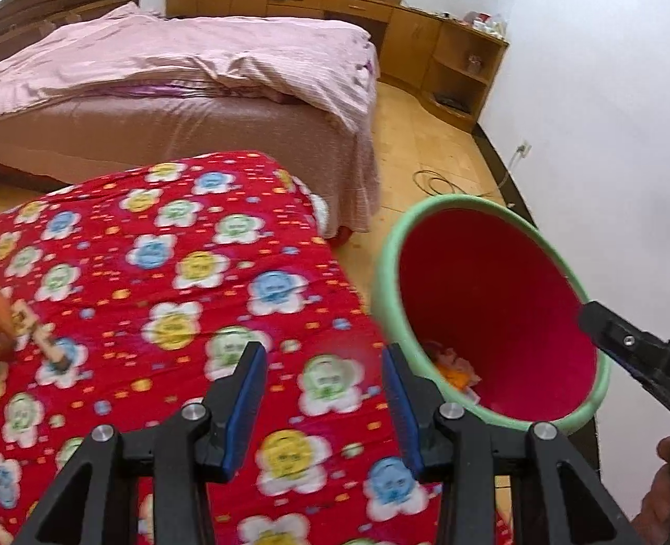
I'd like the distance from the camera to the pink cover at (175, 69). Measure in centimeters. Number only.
66.8
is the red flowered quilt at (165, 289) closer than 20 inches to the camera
yes
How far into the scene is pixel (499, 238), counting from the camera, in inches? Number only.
12.9
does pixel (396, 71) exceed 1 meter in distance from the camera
yes
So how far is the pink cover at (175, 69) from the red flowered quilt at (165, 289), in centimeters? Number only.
79.5
